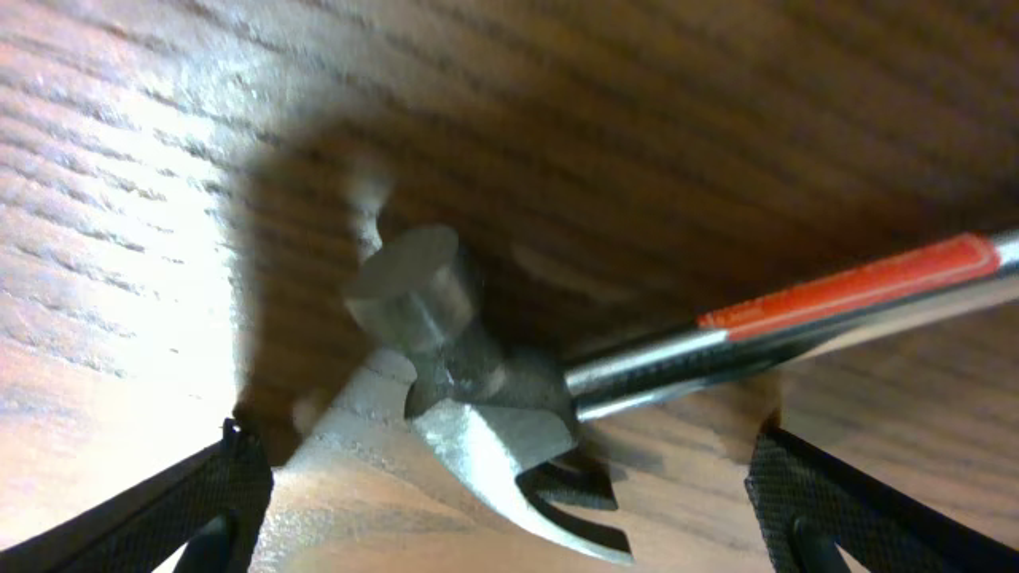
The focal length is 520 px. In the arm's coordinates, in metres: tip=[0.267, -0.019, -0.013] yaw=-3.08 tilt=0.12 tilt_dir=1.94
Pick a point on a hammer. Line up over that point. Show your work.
Hammer: at (500, 405)
Spot straight below the gripper: (503, 473)
Gap right in the picture ≈ -0.001 m
Gap up in the picture ≈ 0.029 m
Picture right, in the arm's axes = (cos(yaw), sin(yaw)) = (cos(-3.08), sin(-3.08)) = (-0.998, -0.062)
Picture up, in the arm's axes = (-sin(yaw), cos(yaw)) = (0.062, -0.998)
Move = gap right × picture right + gap up × picture up = -0.001 × (-0.998, -0.062) + 0.029 × (0.062, -0.998) = (0.003, -0.029) m
Target = tip + move = (0.267, -0.019) + (0.003, -0.029) = (0.270, -0.048) m
Distance to move = √(0.003² + (-0.029)²) = 0.029 m
Already lined up (within 0.02 m)? 0.029 ≥ 0.02, so no
